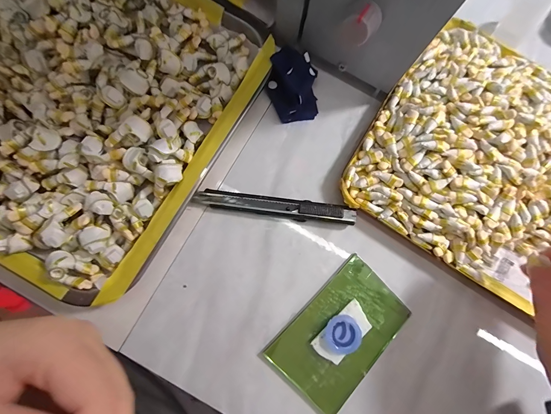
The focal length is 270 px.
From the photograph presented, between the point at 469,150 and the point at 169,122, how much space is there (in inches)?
8.94

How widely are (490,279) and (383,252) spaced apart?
0.09 meters

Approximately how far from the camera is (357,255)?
0.726ft

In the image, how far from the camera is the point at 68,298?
0.19 m

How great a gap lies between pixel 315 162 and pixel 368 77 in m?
0.09

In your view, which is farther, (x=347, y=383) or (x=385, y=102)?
(x=385, y=102)

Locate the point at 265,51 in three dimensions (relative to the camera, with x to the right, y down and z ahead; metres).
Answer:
(-0.009, -0.127, 0.222)

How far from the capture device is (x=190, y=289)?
0.21 m

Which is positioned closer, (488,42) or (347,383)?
(347,383)

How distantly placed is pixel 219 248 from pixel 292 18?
19.1 centimetres

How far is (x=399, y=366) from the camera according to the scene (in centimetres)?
20.8

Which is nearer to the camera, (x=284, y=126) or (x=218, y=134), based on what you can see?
(x=218, y=134)

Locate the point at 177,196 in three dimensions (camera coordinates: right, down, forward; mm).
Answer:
(-74, -8, 203)

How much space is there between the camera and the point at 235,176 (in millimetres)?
229

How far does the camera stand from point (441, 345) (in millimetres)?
215

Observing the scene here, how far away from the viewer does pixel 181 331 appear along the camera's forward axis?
0.690 ft

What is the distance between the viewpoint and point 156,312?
0.694 feet

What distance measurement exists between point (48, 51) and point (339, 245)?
27.2 centimetres

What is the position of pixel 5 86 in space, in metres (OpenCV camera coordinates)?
(-0.204, -0.091, 0.203)

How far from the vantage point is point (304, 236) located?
221 millimetres

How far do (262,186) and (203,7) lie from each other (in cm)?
16.0
